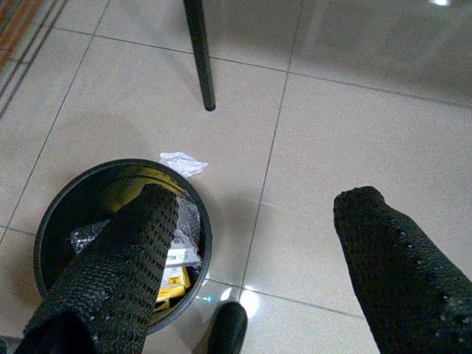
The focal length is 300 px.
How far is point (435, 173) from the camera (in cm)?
71.2
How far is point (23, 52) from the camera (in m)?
0.809
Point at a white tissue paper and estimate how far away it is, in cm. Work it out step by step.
Pixel: (179, 161)
Edges: (160, 155), (200, 172)
Apparent size = √((200 − 160)² + (172 − 155)²) = 43 px
True size ≈ 10.7 cm
Distance = focal length × true size / apparent size = 300 × 10.7 / 43 = 74.7 cm
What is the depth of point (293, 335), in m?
0.599
